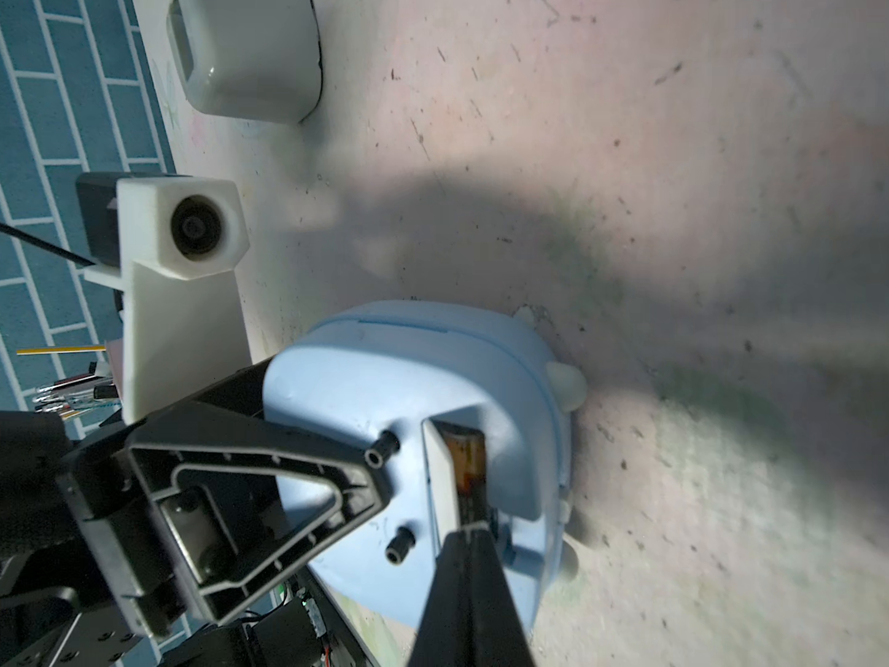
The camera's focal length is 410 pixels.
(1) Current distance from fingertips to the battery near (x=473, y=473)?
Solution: 16 mm
